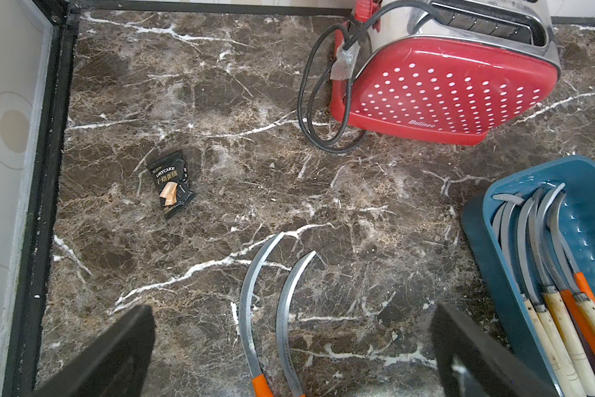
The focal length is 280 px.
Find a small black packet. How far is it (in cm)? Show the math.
Position in the image: (169, 168)
Edge pixels: (164, 156), (182, 209)
Size in pixels = √((182 - 164)² + (209 - 156)²) = 56 px
Physical size ≈ 7.6 cm
Distance from the camera = focal length × physical size / size in pixels = 280 × 7.6 / 56 = 38.0 cm
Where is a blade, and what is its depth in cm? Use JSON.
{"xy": [281, 323], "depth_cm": 38.0}
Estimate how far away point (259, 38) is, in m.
0.505
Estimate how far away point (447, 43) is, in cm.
31.6
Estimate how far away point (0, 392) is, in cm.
34.8
